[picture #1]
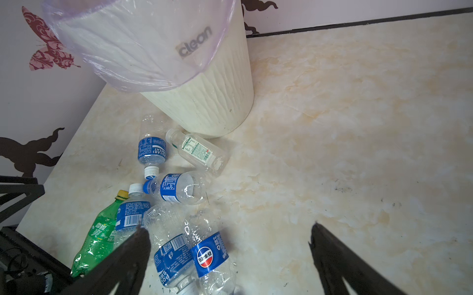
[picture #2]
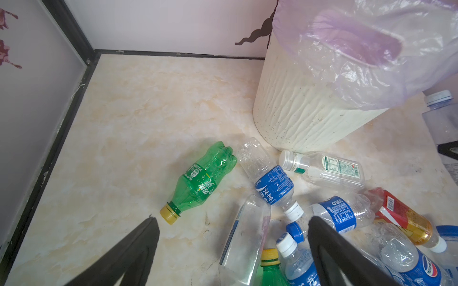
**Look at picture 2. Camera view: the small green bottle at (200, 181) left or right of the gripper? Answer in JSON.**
{"result": "left"}

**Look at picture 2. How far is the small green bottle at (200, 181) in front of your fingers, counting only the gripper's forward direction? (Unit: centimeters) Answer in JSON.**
{"result_cm": 15}

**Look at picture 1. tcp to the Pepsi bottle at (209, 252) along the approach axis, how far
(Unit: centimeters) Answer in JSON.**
{"result_cm": 10}

